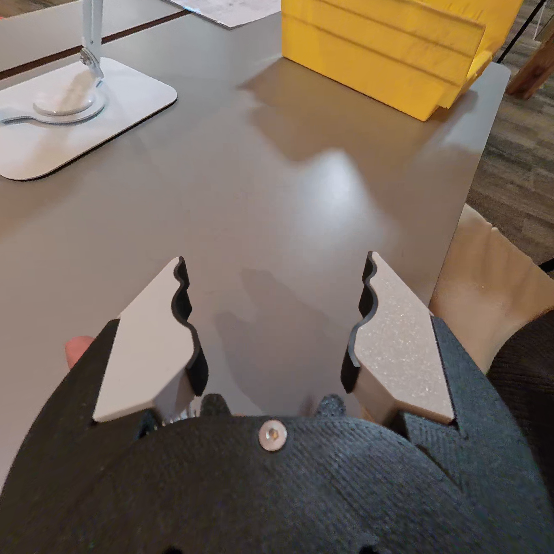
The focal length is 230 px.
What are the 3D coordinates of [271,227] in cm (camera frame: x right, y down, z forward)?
(-0.5, -4.9, 22.9)

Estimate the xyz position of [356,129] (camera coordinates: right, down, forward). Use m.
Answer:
(0.108, -0.202, 0.317)

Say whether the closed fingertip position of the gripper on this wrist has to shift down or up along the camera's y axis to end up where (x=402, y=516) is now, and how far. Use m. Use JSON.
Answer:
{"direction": "down", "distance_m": 0.056}

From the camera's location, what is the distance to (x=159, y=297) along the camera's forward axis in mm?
95

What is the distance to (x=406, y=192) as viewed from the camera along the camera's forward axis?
267 millimetres

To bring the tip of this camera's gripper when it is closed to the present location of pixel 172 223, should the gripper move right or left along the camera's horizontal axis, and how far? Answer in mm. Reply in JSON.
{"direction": "left", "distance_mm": 99}

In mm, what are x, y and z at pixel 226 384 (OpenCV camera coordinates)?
(-36, 75, 162)

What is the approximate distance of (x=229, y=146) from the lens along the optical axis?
11.04 inches

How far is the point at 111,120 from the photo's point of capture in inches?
11.01

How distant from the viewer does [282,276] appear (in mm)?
205

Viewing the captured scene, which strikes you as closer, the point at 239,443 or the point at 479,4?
the point at 239,443

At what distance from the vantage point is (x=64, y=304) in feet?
0.586

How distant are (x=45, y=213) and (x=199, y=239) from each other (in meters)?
0.145

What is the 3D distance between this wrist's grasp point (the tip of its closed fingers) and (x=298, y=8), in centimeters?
41.1

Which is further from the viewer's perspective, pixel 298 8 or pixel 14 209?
pixel 298 8

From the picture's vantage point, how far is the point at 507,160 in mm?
1543

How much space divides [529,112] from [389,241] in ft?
9.273

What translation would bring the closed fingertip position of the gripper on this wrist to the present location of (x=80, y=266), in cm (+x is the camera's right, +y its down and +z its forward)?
(-16.4, 0.5, 4.1)

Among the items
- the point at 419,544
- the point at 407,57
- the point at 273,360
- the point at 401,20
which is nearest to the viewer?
the point at 419,544

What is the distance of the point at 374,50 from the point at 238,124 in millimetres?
210

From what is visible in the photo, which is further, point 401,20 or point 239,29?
point 239,29

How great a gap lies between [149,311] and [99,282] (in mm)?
139

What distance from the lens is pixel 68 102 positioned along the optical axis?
276mm

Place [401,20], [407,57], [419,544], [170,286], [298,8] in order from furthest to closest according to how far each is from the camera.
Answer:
[298,8] > [407,57] > [401,20] > [170,286] > [419,544]

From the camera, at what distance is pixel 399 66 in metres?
0.308

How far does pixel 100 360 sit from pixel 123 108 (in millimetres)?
354

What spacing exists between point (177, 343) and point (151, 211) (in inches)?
7.65
